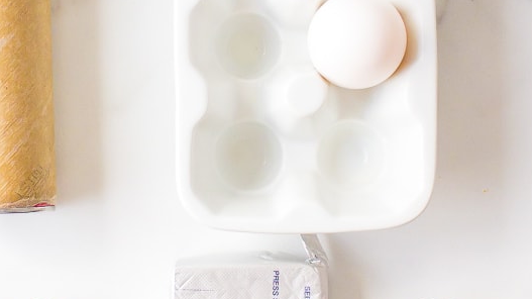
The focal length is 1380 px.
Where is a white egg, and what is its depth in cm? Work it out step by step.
Location: (356, 39)
Edge pixels: (313, 65), (400, 13)
Size in the image = √((400 − 313)² + (65 − 13)²) = 101 px
Real size ≈ 4.2 cm
Depth = focal length × real size ÷ size in the image = 1380 × 4.2 ÷ 101 = 57.4 cm
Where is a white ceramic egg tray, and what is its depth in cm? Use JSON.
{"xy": [264, 55], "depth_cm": 61.6}
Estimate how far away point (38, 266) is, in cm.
64.2
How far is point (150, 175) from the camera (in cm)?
64.1
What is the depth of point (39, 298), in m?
0.64
